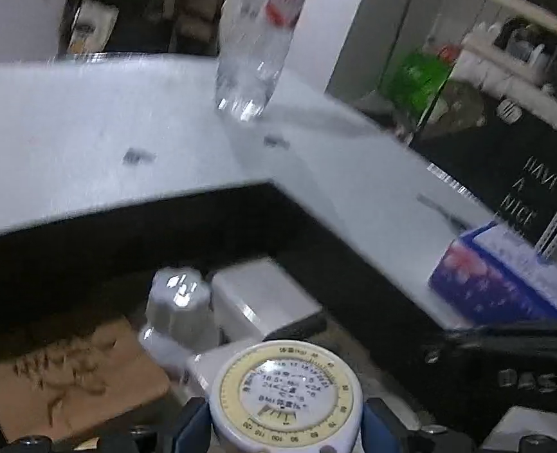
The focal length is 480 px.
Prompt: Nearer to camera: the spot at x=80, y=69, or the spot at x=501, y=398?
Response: Weighing the spot at x=80, y=69 against the spot at x=501, y=398 for camera distance, the nearer is the spot at x=501, y=398.

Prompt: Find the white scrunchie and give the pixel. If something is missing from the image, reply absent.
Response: absent

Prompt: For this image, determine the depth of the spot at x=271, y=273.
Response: The camera is separated from the spot at x=271, y=273 by 25.4 cm.

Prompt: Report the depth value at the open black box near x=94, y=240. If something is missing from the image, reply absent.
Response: The distance between the lens and the open black box near x=94, y=240 is 20.2 cm.

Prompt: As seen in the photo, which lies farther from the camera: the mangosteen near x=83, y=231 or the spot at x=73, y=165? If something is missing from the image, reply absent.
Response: absent

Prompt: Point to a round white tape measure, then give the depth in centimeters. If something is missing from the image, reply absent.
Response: x=285, y=410, 13.1 cm

